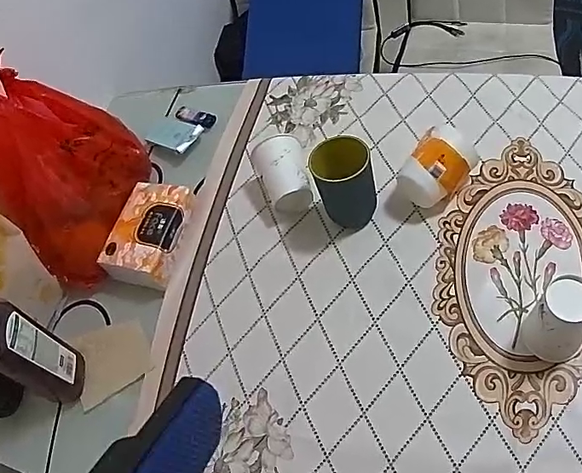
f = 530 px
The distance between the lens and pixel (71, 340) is 680 mm.
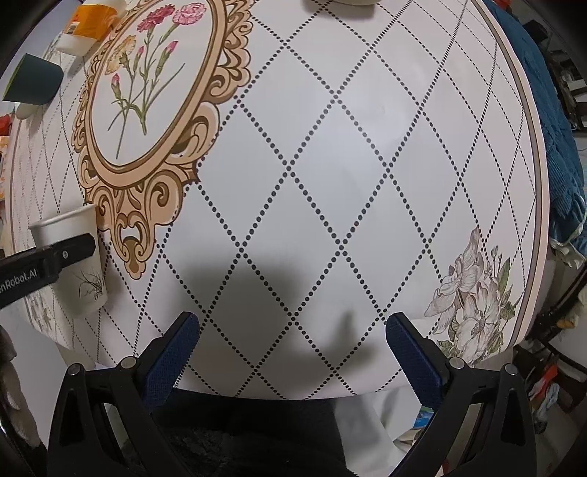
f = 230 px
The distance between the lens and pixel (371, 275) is 134 mm.
